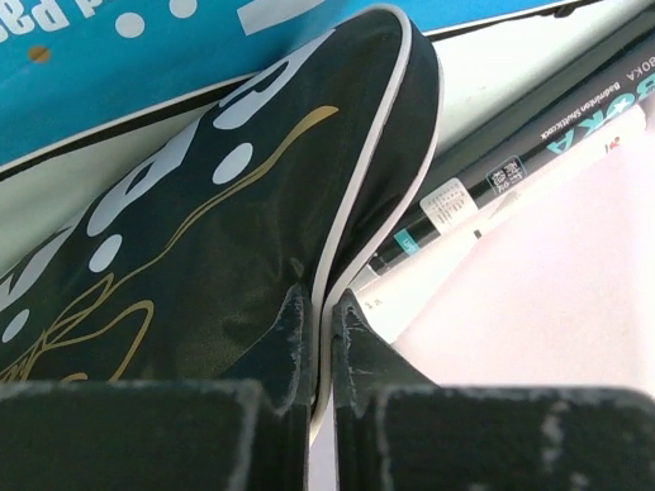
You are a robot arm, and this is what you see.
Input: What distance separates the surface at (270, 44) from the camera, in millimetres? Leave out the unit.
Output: 264
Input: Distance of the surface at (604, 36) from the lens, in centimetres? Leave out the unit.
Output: 45.2
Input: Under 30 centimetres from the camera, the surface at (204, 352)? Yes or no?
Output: Yes
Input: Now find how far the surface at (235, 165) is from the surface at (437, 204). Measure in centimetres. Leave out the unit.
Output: 30.9
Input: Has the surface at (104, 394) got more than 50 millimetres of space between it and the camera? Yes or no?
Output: No
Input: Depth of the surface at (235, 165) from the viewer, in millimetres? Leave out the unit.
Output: 201
